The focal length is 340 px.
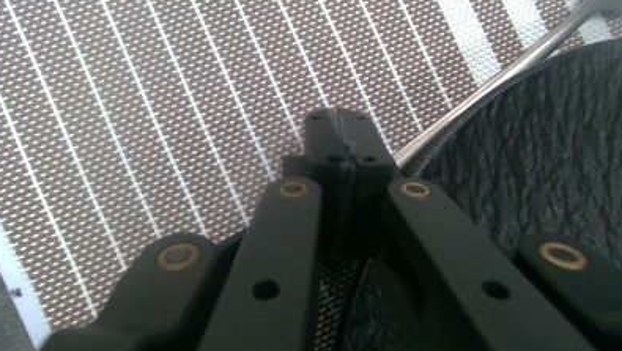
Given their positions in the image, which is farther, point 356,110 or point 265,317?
point 356,110

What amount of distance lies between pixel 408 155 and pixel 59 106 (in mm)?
110

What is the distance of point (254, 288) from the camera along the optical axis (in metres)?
0.054

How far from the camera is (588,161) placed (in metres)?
0.102

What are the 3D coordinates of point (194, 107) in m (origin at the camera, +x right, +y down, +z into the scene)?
(-0.036, -0.021, 0.106)

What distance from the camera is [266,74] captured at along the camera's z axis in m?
0.109

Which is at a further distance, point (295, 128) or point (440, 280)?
point (295, 128)

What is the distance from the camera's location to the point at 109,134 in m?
0.103

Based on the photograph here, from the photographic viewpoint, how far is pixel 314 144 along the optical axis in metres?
0.090

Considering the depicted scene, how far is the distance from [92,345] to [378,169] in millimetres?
63

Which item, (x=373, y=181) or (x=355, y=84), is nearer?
(x=373, y=181)

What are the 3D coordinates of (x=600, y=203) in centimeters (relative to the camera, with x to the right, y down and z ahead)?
(8.8, 0.9, 10.3)

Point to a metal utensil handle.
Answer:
(482, 93)

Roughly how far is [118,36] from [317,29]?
6.3cm

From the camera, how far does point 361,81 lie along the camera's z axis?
112mm

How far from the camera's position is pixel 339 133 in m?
0.093

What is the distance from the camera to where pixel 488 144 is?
9.7 centimetres
